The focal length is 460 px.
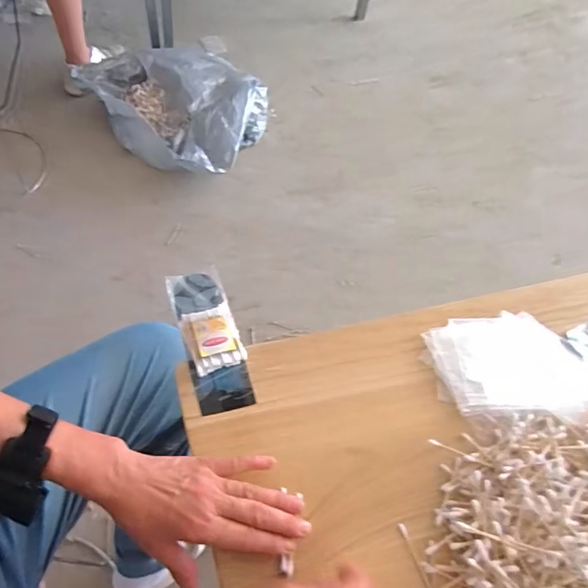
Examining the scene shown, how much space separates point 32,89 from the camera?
1.45 m

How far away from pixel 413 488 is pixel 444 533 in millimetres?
44

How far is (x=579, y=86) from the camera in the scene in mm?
1747

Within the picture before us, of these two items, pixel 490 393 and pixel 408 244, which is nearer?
pixel 490 393

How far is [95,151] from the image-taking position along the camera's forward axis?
4.590ft

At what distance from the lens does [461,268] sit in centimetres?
130.7

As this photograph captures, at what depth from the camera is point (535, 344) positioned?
55.8 centimetres

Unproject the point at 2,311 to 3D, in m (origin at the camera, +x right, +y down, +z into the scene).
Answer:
(-0.729, 0.044, 1.044)

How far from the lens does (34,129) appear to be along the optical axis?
4.503 ft

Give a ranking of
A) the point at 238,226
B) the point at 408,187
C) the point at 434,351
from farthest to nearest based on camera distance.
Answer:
the point at 408,187
the point at 238,226
the point at 434,351

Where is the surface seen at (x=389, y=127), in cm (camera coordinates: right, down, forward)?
(27.5, -50.5, 157.9)

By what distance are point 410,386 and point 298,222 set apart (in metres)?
0.85

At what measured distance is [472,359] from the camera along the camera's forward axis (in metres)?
0.53

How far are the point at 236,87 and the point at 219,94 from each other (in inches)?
2.16

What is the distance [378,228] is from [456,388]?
860 mm

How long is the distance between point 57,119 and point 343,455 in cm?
146.0

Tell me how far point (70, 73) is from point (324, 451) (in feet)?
4.70

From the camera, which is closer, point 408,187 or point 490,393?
point 490,393

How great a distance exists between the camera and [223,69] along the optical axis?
149.3 centimetres

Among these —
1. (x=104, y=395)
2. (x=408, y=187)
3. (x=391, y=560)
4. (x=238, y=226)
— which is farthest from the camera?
(x=408, y=187)

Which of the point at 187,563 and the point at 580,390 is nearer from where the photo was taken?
the point at 187,563

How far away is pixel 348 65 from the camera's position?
1.74m

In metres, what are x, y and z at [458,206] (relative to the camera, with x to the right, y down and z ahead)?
(0.437, -0.229, 1.420)
